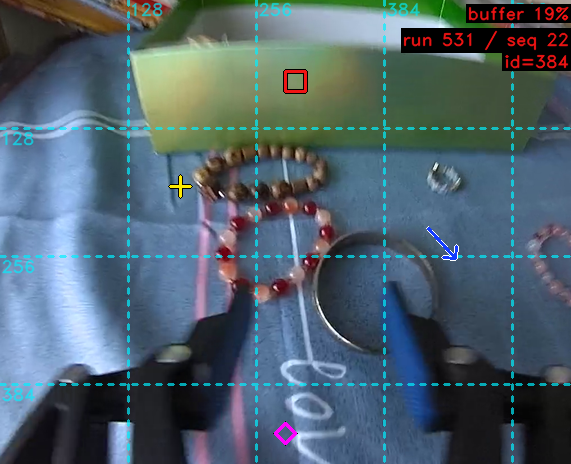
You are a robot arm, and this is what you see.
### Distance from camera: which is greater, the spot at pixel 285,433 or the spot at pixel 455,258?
spot at pixel 455,258

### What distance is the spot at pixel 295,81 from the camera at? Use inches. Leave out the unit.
7.0

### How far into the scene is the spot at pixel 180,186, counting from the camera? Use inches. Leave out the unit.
7.8

